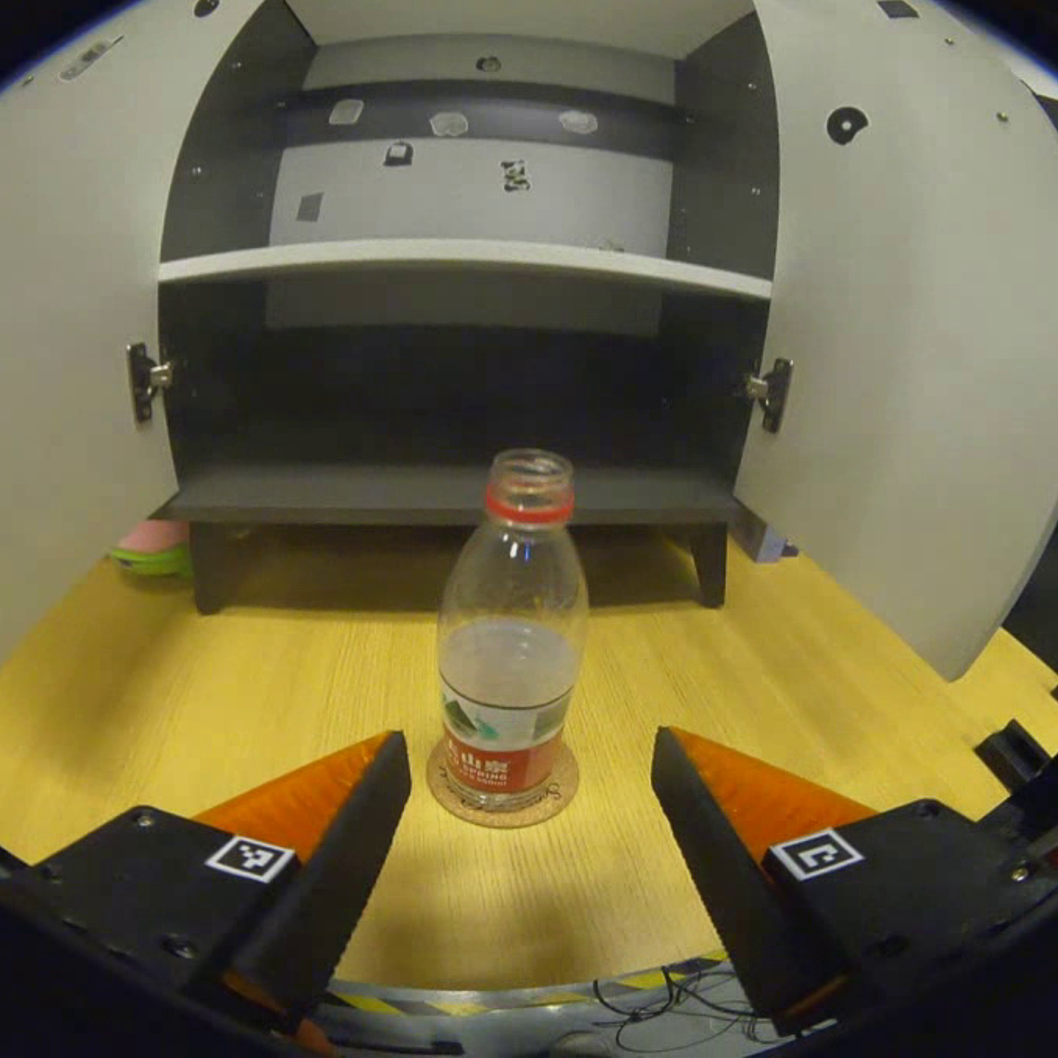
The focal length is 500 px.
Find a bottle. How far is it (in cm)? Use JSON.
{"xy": [512, 603], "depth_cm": 16.8}
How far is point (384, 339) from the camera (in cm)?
53.2
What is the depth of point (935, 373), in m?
0.185
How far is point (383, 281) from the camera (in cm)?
50.1
